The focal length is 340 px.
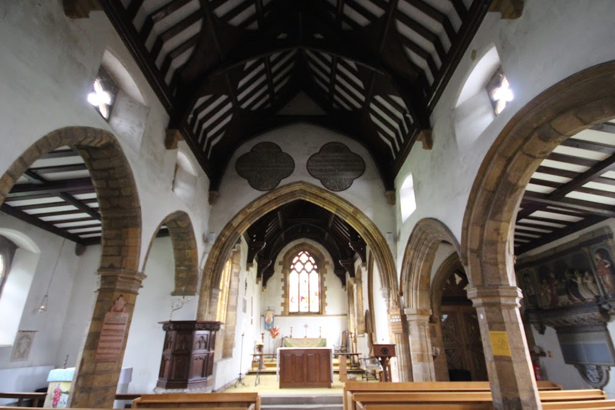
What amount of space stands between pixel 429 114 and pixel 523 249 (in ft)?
13.6

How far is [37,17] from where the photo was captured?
296cm

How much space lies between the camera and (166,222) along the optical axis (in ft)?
21.1

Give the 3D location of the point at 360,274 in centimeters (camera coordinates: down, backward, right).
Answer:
(254, -1251, 194)

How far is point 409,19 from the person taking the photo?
17.2 feet

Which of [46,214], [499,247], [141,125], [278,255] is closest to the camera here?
[499,247]

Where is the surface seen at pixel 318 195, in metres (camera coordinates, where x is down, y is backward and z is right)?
(-0.24, -8.53, 0.28)

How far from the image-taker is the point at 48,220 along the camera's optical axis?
22.1ft

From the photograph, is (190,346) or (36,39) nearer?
(36,39)

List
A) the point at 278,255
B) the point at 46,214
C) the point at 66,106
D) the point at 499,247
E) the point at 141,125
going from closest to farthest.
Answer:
the point at 66,106 < the point at 499,247 < the point at 141,125 < the point at 46,214 < the point at 278,255

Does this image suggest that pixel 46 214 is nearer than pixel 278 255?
Yes

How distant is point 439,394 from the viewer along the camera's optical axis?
3.51m

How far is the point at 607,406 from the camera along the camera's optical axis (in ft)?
9.70

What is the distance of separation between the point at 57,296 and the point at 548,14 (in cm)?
911

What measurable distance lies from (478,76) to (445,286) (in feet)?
18.0

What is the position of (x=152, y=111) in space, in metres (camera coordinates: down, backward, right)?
(-1.44, -5.24, -2.38)

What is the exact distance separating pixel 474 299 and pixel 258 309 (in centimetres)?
1108

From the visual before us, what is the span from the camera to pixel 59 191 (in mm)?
5561

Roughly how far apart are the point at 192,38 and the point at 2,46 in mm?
3267

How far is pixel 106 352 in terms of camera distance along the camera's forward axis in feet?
14.0

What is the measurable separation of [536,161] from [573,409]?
91.9 inches

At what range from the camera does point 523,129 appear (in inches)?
135

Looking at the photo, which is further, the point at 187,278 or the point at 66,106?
the point at 187,278
